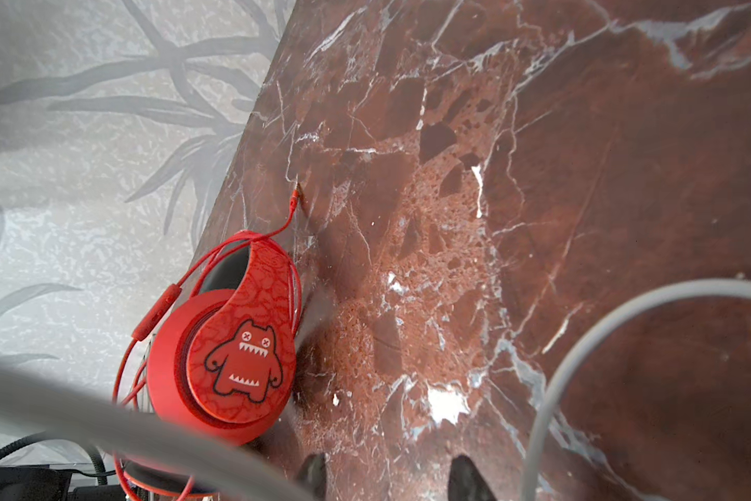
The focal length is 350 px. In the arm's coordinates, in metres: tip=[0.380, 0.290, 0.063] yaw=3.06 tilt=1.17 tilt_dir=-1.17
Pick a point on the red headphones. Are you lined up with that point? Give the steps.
Red headphones: at (220, 365)
Where the gripper would land if lowered vertically: (486, 468)
Gap right in the image: about -0.115 m
Gap up in the image: about 0.045 m
Image right, in the arm's axes = (cos(yaw), sin(yaw)) = (cos(3.06), sin(3.06)) = (-0.997, 0.082)
Image up, in the arm's axes = (-sin(yaw), cos(yaw)) = (-0.082, -0.997)
Move = gap right * image right + gap up * image up = -0.115 * (-0.997, 0.082) + 0.045 * (-0.082, -0.997) = (0.111, -0.054) m
Target = tip + move = (0.380, 0.290) + (0.111, -0.054) = (0.491, 0.236) m
Length of the move = sqrt(0.111^2 + (-0.054)^2) = 0.123 m
Lined up (within 0.02 m)? 0.123 >= 0.02, so no
